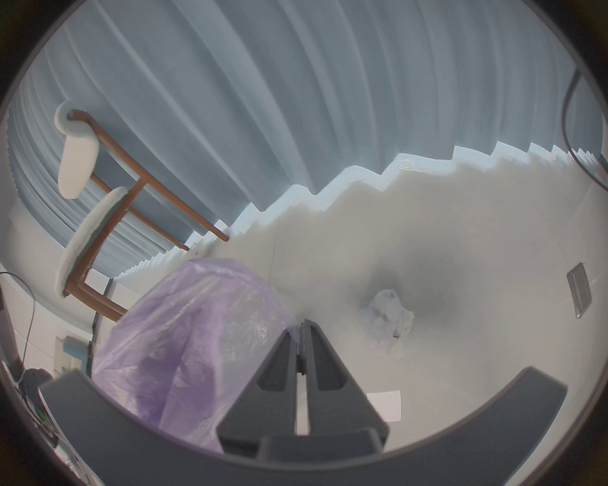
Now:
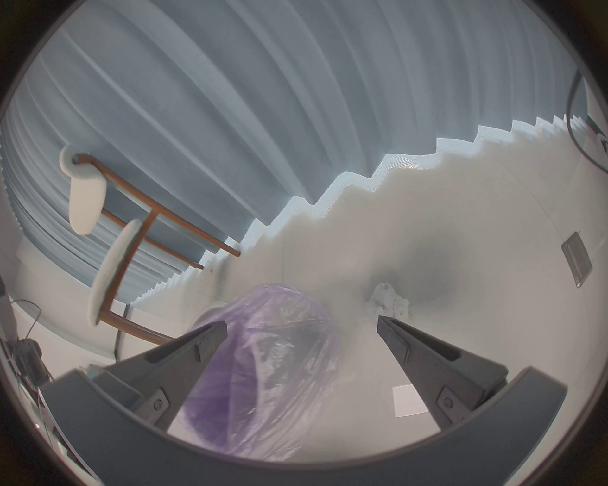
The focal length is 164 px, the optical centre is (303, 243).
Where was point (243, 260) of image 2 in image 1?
[230, 246]
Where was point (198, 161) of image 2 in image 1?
[196, 129]
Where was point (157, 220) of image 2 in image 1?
[144, 191]
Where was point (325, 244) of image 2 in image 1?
[322, 239]
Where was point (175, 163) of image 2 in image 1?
[172, 130]
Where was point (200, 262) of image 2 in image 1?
[186, 243]
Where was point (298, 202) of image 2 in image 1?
[299, 191]
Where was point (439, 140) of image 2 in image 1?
[457, 147]
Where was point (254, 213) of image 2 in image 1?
[250, 197]
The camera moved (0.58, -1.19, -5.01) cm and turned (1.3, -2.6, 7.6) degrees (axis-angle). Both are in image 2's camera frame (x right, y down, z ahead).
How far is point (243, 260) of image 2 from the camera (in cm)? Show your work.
In image 1: (230, 246)
Lens distortion: small
With the camera's turn undone = (230, 246) rotated by (-1.3, 2.6, -7.6) degrees = (240, 259)
Parallax in x = 240 - 243 = -3 px, too small to triangulate
Depth ≈ 69.1 cm
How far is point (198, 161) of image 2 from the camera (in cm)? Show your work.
In image 1: (196, 129)
Lens distortion: too large to triangulate
Depth ≈ 39.4 cm
